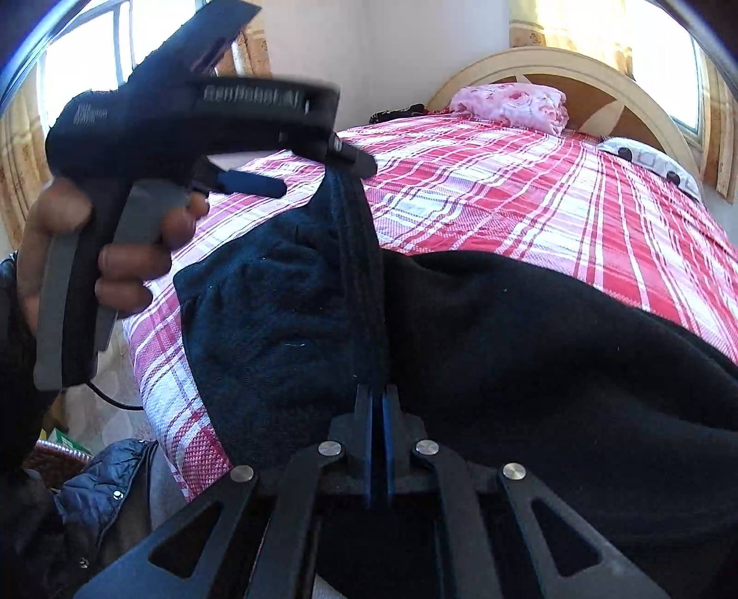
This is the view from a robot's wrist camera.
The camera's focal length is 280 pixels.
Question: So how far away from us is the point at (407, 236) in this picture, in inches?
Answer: 9.9 inches

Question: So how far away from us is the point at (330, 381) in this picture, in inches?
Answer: 5.4 inches

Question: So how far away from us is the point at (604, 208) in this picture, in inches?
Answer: 11.7 inches

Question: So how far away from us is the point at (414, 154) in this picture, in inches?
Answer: 18.1 inches

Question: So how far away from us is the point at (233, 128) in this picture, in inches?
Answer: 3.0 inches

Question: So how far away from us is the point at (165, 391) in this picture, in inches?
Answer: 6.2 inches

